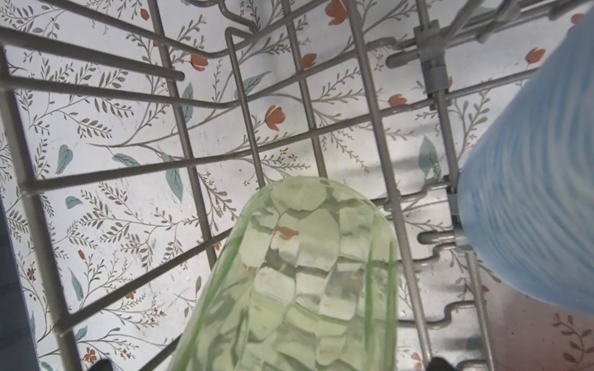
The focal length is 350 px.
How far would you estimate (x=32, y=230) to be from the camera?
9.5 centimetres

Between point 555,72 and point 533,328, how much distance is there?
0.607ft

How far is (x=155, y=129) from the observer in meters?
0.273

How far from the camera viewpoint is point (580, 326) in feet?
0.651

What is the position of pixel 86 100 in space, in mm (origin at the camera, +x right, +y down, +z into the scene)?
(-191, -72, 295)

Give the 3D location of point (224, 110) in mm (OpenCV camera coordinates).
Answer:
(-55, -52, 252)

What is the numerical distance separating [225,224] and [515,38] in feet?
0.688

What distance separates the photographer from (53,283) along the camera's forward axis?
97 millimetres

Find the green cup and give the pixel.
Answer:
(287, 327)

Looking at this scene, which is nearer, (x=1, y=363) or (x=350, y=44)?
(x=350, y=44)

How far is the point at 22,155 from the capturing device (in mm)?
95

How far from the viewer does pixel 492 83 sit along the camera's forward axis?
0.641 ft

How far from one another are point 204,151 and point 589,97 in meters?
0.236

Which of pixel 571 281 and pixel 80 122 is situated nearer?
pixel 571 281

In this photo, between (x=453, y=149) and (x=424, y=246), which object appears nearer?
(x=453, y=149)

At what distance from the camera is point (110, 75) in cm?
28.2

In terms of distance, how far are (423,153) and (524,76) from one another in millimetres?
60

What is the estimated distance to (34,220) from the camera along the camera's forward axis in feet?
0.312
